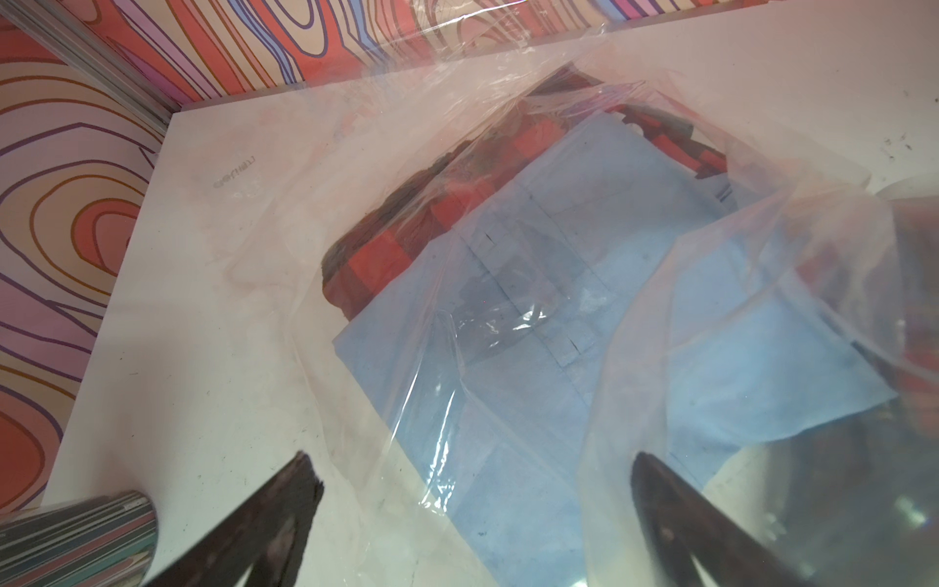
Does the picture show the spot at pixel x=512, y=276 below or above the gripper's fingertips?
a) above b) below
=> a) above
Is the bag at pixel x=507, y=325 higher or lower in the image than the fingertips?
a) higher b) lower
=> a) higher
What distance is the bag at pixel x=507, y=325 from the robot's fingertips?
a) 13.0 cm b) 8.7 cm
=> a) 13.0 cm
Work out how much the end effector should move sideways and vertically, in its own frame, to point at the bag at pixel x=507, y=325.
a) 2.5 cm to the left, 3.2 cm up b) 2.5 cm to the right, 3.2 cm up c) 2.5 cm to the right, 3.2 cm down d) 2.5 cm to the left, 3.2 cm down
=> c) 2.5 cm to the right, 3.2 cm down
